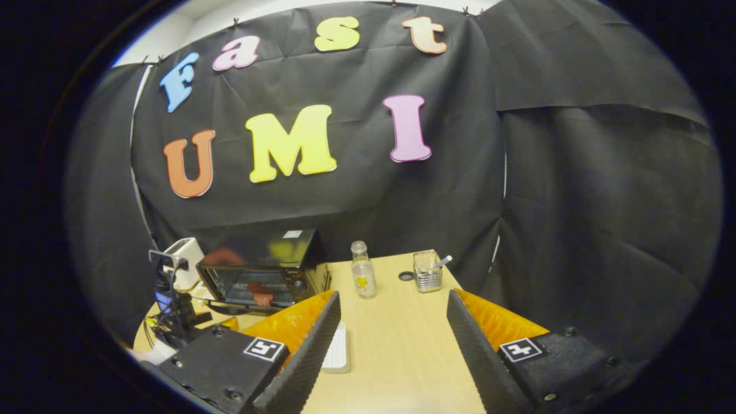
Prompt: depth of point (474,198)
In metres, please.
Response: It's 0.848 metres away.

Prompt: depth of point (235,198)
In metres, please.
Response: It's 0.772 metres away.

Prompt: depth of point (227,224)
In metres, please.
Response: It's 0.790 metres away.

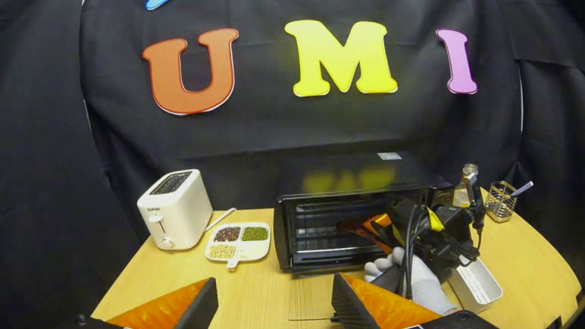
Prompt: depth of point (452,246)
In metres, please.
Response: It's 0.231 metres away.

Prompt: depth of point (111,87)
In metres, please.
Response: It's 0.560 metres away.

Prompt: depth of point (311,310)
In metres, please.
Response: It's 0.335 metres away.

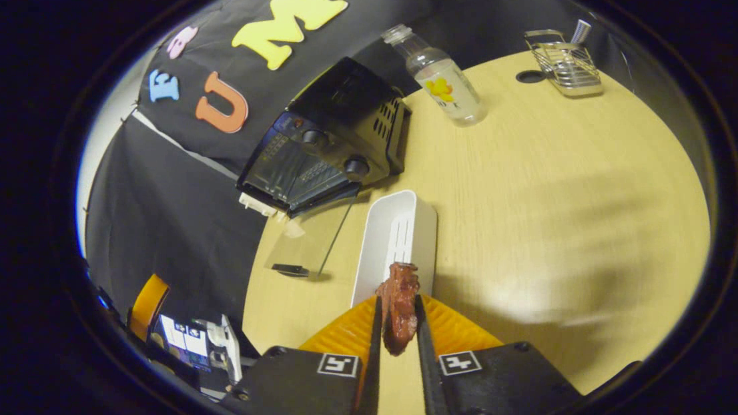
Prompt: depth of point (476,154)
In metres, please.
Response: It's 0.228 metres away.

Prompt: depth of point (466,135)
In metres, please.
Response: It's 0.254 metres away.

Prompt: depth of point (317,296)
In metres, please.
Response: It's 0.320 metres away.

